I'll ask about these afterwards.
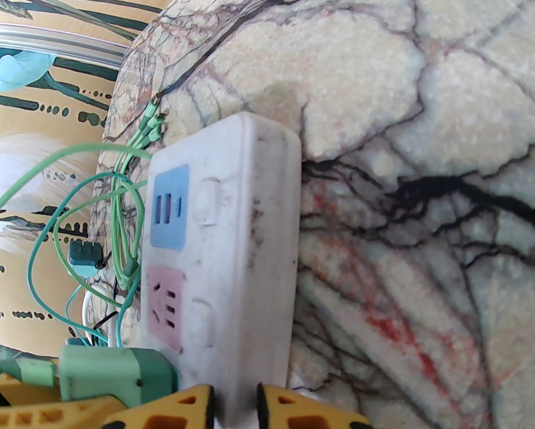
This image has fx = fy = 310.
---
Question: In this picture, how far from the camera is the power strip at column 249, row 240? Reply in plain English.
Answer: The camera sees the power strip at column 249, row 240 at a depth of 9.2 centimeters.

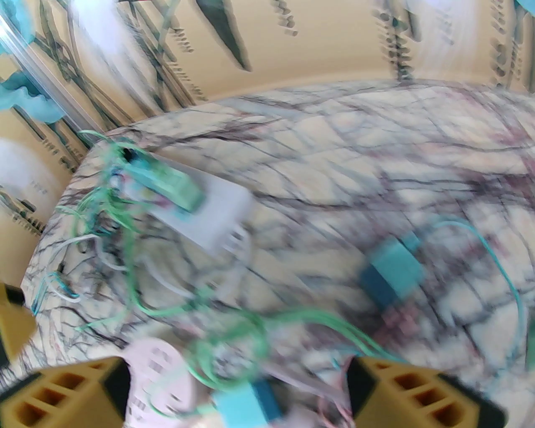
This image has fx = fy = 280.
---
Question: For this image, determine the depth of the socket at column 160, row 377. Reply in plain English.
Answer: The socket at column 160, row 377 lies at roughly 21.5 centimeters from the camera.

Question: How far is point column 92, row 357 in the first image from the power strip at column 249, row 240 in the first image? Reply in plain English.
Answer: The distance from point column 92, row 357 in the first image to the power strip at column 249, row 240 in the first image is 7.4 centimeters.

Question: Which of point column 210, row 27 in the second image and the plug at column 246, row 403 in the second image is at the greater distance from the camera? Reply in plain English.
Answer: Of point column 210, row 27 in the second image and the plug at column 246, row 403 in the second image, the more remote from the camera is point column 210, row 27 in the second image.

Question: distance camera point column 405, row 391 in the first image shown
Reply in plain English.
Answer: Relative to the camera, point column 405, row 391 in the first image shown sits at a depth of 7.2 centimeters.

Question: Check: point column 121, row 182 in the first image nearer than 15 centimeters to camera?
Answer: nope

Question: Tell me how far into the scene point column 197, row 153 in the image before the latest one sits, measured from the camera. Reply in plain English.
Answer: The z-distance from the camera to point column 197, row 153 in the image before the latest one is 11.1 centimeters.

